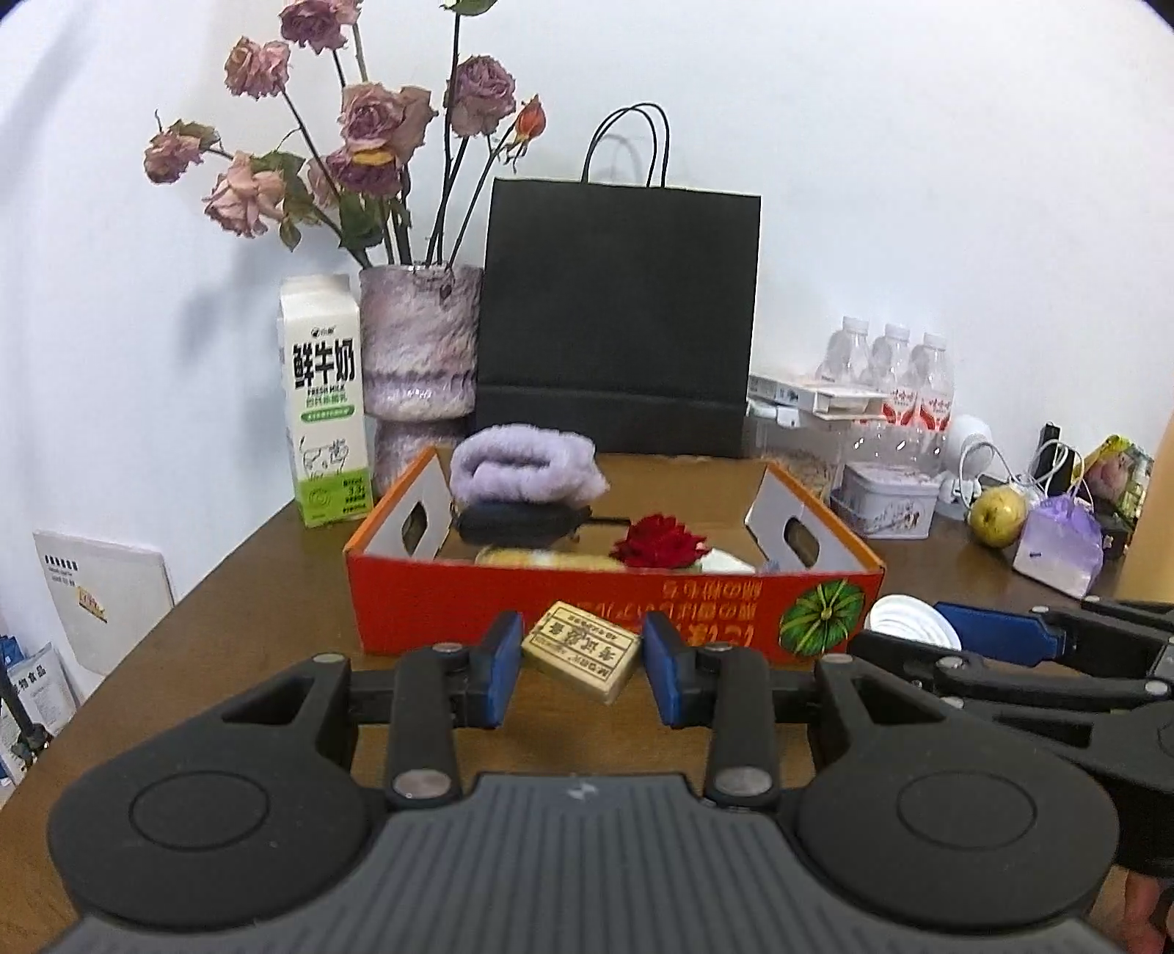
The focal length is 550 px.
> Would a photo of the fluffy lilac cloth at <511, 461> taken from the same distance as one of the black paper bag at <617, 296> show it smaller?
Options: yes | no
yes
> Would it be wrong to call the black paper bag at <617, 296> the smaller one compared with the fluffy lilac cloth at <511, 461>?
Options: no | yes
yes
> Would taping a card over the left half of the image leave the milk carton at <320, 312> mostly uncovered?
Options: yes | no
no
